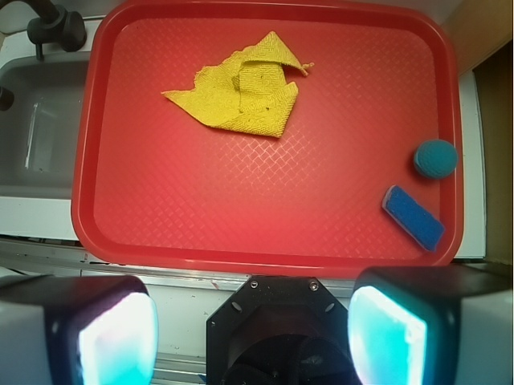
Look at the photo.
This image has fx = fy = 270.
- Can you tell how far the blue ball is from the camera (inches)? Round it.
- 10 inches.
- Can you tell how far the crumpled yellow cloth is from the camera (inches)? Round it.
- 11 inches.
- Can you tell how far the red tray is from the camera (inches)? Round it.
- 11 inches.
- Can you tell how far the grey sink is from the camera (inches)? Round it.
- 12 inches.
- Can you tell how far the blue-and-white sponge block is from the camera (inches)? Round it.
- 10 inches.
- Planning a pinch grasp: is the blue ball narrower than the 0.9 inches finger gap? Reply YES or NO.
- NO.
